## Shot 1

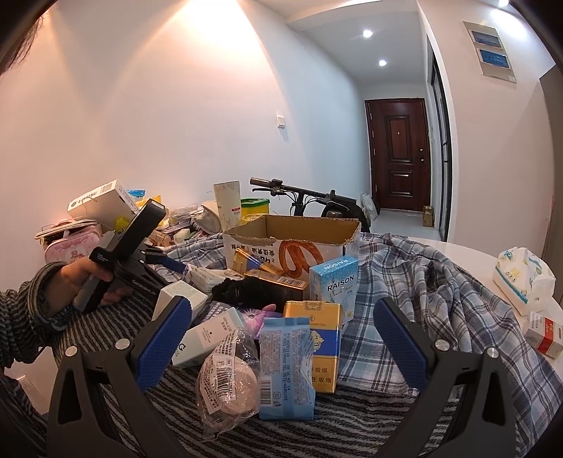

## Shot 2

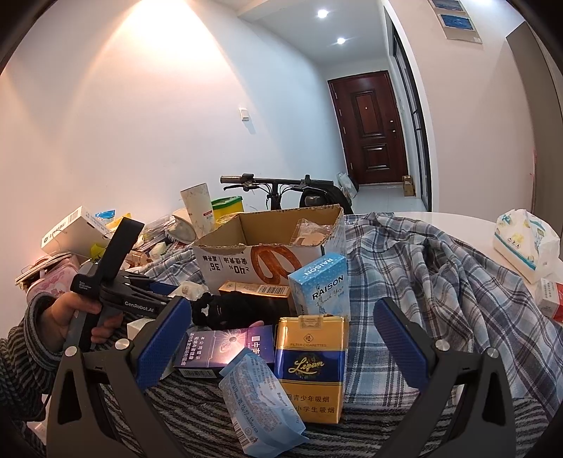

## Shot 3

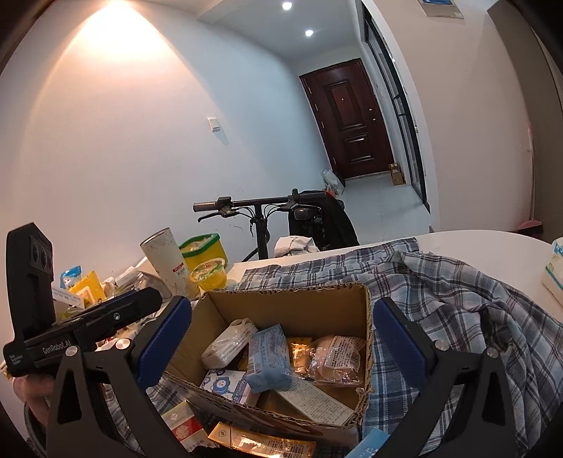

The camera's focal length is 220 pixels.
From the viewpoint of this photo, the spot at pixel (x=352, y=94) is 301.1cm away.
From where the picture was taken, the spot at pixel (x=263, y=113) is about 180.3cm away.
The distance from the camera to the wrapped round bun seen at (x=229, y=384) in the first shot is 10.6cm.
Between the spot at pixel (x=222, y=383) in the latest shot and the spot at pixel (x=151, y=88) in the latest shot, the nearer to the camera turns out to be the spot at pixel (x=222, y=383) in the latest shot.
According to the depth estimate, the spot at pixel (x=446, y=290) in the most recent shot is 22.2cm from the camera.
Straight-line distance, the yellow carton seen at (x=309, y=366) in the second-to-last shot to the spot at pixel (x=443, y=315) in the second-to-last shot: 14.3cm.
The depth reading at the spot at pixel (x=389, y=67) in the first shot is 222.0cm.
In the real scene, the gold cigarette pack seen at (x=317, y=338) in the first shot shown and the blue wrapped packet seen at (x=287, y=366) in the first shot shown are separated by 4.7cm, point to point.
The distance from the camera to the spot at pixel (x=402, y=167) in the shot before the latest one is 334.1cm.
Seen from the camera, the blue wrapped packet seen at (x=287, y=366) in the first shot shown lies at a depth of 13.9cm.
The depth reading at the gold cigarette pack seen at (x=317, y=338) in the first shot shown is 17.6cm.
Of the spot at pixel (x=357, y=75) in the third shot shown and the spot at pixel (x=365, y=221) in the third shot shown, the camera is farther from the spot at pixel (x=357, y=75) in the third shot shown.
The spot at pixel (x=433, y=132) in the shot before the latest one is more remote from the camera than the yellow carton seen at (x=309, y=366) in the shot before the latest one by 89.4cm.
